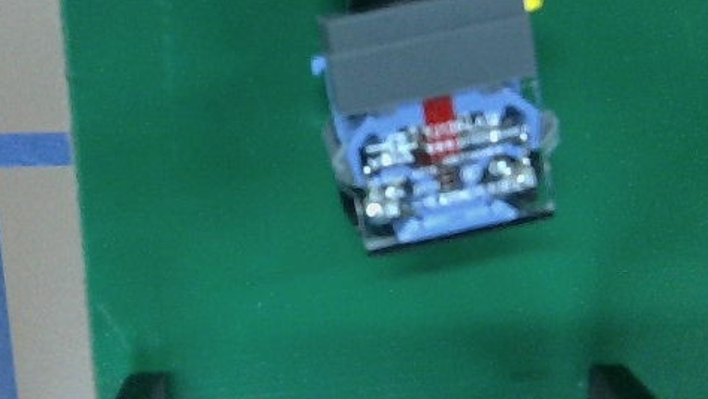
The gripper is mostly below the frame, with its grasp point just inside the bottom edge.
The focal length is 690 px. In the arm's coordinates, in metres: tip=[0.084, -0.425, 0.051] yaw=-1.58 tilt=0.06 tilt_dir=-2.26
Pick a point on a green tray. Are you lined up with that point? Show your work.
Green tray: at (333, 369)
Where the gripper would land: (373, 389)
Gap right in the image ≈ -0.010 m
Gap up in the image ≈ 0.011 m
Image right, in the arm's axes = (cos(yaw), sin(yaw)) = (cos(-1.58), sin(-1.58)) = (-0.009, -1.000)
Image up, in the arm's axes = (-sin(yaw), cos(yaw)) = (1.000, -0.009)
Move = gap right × image right + gap up × image up = -0.010 × (-0.009, -1.000) + 0.011 × (1.000, -0.009) = (0.011, 0.010) m
Goal = tip + move = (0.084, -0.425) + (0.011, 0.010) = (0.095, -0.415) m
Length of the move = √(0.011² + 0.010²) = 0.015 m
Lined up (within 0.02 m)? 0.015 < 0.02, so yes
